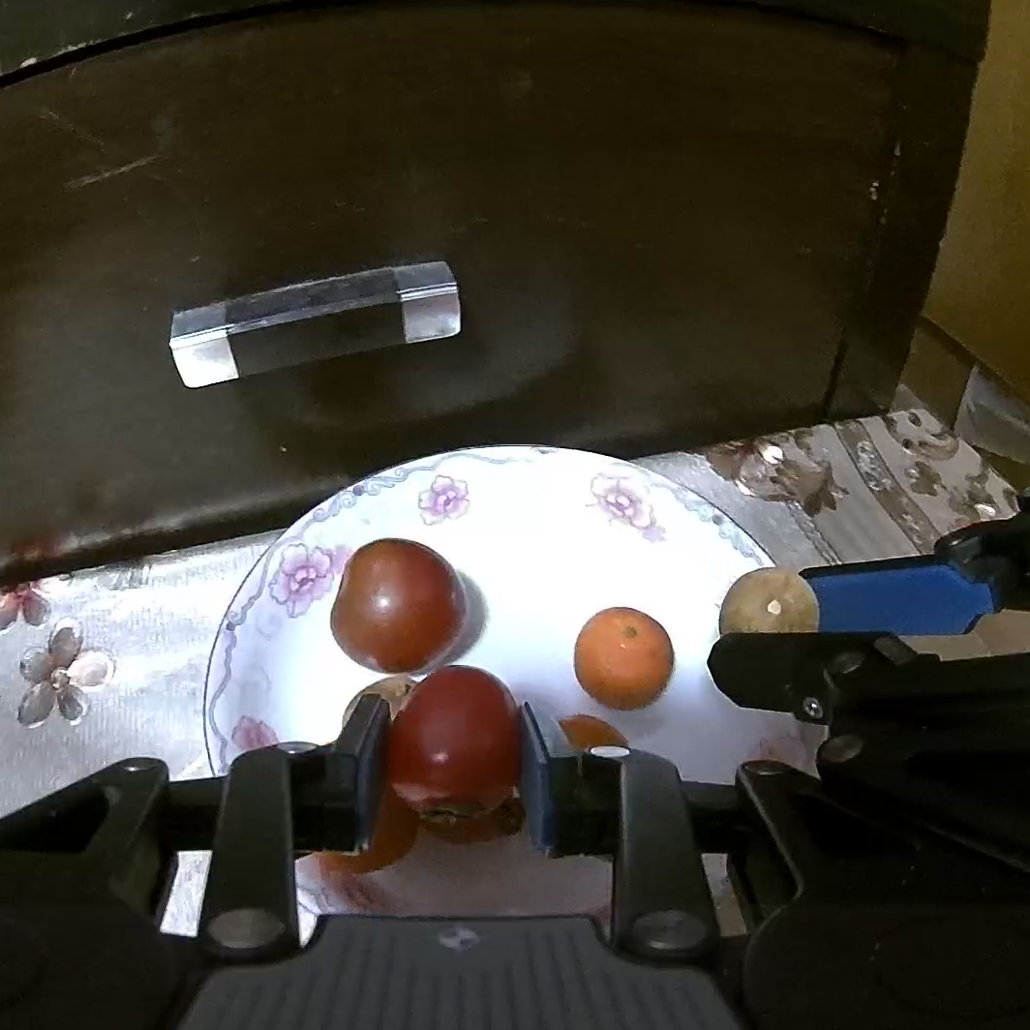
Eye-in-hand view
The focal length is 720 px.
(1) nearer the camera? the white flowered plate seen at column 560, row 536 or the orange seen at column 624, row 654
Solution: The nearer one is the orange.
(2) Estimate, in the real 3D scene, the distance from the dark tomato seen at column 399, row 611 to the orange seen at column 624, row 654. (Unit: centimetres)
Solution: approx 7 cm
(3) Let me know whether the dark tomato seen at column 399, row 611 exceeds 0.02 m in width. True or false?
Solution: true
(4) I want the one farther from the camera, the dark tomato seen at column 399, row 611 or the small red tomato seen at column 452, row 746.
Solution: I'd go with the dark tomato.
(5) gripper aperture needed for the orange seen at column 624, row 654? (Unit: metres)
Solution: It's about 0.03 m across.
